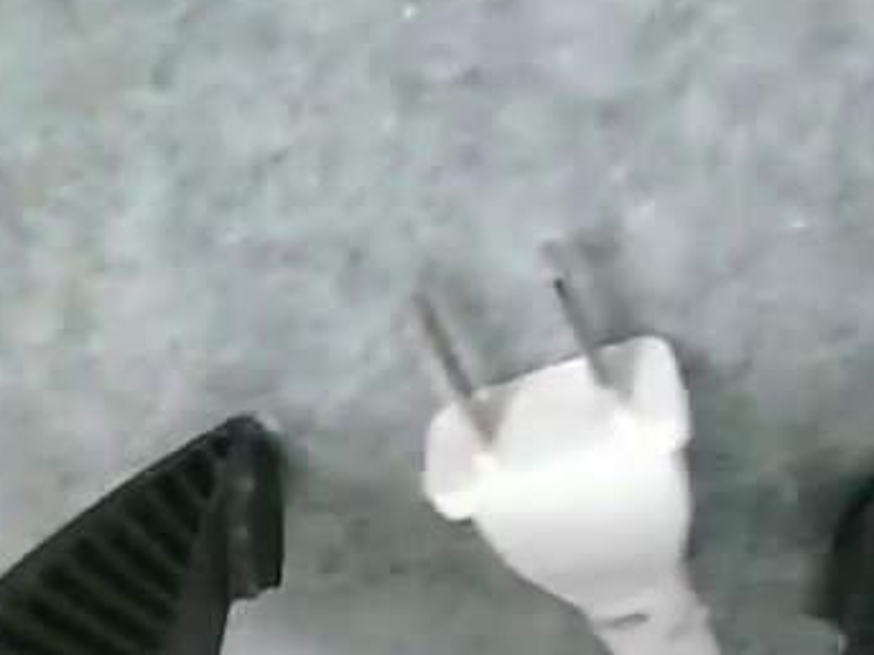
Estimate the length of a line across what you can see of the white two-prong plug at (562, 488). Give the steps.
Physical size ≈ 2.6 cm
Endpoints: (433, 505), (686, 473)
Apparent size = √((686 − 433)² + (505 − 473)²) = 255 px
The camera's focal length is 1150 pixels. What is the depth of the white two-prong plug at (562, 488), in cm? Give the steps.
Distance from the camera = focal length × physical size / apparent size = 1150 × 2.6 / 255 = 11.7 cm
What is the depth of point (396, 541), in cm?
13.3
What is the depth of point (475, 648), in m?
0.14
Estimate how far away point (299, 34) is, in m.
0.11
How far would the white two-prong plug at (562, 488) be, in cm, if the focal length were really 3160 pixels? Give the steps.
Distance from the camera = focal length × physical size / apparent size = 3160 × 2.6 / 255 = 32.2 cm
